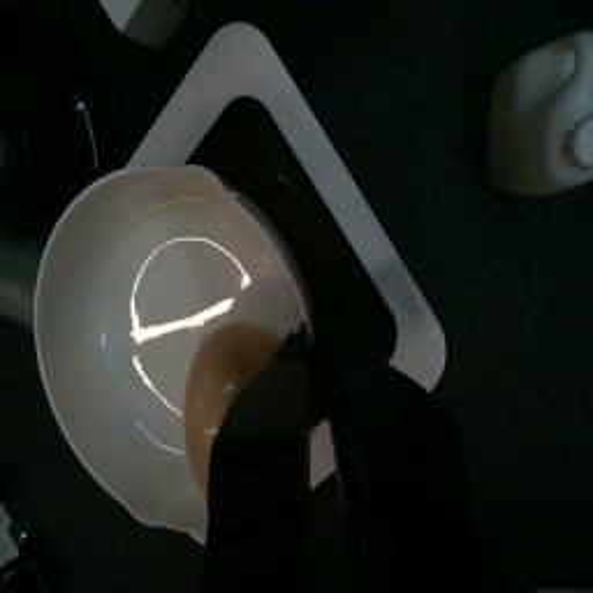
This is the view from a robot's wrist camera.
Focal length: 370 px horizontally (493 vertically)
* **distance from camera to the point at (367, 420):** 79 millimetres
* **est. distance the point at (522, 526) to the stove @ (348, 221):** 159 millimetres
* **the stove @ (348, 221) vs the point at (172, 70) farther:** The point at (172, 70)
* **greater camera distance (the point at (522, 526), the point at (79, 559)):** The point at (79, 559)
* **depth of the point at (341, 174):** 158 millimetres
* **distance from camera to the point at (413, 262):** 189 millimetres
